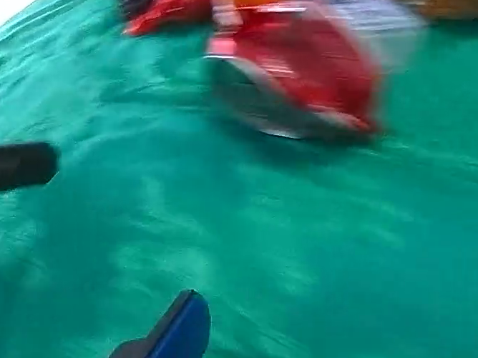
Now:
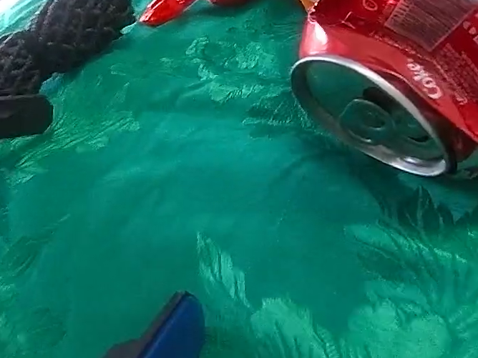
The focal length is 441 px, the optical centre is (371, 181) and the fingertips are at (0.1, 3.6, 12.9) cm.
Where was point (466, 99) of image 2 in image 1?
[307, 83]
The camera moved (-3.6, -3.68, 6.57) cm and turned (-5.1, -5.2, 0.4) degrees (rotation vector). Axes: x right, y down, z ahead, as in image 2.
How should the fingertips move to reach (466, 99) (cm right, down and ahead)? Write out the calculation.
Match in image 1: (307, 83)
Lens distortion: small
Without the rotation = (307, 83) rotated by (5.1, 5.2, -0.4) degrees = (346, 42)
Disparity in x = 346 - 466 = -120 px
Pixels from centre = 346 - 371 = -25 px
Depth = (focal length × move right - pixels from centre × move ahead) / disparity = (441 × (-3.6) - (-25) × 6.57) / (-120) = (-1587.6 - (-164.25)) / (-120) = -1423.35 / (-120) = 11.9 cm
Right of the camera = (x - centre x) × depth / focal length = (466 - 371) × 11.9 / 441 = 2.6 cm
Down from the camera = (y - centre y) × depth / focal length = (99 - 181) × 11.9 / 441 = -2.2 cm
From the fingertips = (right, down, depth) - fingertips = (2.6, -2.2, 11.9) - (0.1, 3.6, 12.9) = (2.5, -5.8, -1.0) cm
Between the fingers? no
